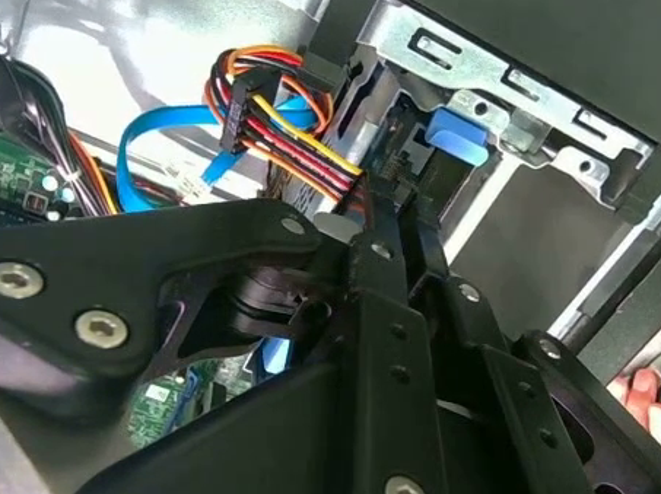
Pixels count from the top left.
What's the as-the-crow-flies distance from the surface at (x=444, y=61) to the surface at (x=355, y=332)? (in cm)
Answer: 7.3 centimetres
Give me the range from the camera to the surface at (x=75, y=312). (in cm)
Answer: 7.4 centimetres
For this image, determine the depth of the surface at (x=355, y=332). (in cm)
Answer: 9.0 centimetres
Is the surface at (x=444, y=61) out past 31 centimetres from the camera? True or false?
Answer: False
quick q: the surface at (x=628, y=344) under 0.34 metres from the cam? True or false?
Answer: True
